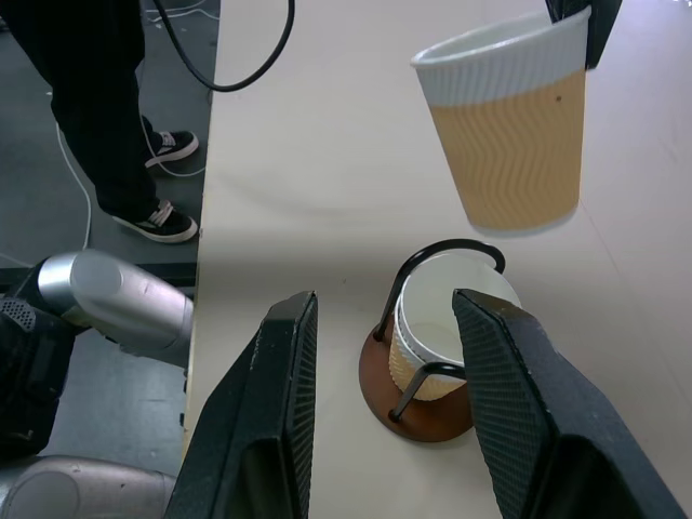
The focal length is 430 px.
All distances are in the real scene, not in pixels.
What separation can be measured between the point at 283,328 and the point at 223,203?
36.5 cm

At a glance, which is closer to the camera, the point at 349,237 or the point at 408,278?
the point at 408,278

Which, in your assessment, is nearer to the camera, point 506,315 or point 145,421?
point 506,315

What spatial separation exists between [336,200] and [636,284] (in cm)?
29.6

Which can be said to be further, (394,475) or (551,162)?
(394,475)

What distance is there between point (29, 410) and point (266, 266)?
226 mm

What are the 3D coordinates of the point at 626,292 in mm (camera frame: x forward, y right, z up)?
(394, 266, -31)

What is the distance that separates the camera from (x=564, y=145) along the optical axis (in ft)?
0.618

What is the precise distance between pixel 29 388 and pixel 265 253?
22.3 cm

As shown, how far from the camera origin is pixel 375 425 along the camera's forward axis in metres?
0.318

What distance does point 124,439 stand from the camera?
3.600 ft

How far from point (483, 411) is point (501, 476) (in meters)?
0.012

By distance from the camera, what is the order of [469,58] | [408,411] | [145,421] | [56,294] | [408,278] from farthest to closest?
[145,421] > [56,294] > [408,411] > [408,278] > [469,58]

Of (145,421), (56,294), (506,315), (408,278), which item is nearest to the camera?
(506,315)

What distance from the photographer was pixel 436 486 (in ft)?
0.976

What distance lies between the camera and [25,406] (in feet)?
1.134

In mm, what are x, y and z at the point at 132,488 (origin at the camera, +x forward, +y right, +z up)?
(387, -191, -209)

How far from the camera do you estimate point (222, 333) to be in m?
0.352

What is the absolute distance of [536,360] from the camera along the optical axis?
68 millimetres

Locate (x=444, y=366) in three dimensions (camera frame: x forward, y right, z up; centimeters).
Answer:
(22.6, 5.5, -5.6)

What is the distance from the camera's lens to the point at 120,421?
1121 mm

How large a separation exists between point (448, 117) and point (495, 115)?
21 millimetres

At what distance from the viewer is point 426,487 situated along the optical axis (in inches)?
11.69
